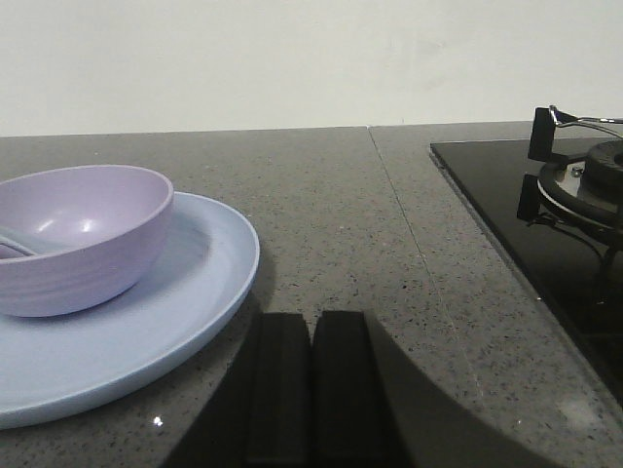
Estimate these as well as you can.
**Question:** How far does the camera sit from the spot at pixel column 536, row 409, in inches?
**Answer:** Looks like 8.7 inches.

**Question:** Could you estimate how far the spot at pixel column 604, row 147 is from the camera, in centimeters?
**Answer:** I'd estimate 42.9 centimeters.

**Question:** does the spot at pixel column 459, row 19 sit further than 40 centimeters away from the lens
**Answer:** Yes

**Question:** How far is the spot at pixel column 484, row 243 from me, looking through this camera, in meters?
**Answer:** Looks like 0.358 meters.

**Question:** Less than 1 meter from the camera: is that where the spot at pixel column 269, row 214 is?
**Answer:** Yes

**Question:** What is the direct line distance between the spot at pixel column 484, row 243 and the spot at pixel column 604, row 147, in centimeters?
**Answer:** 16.9 centimeters or so.

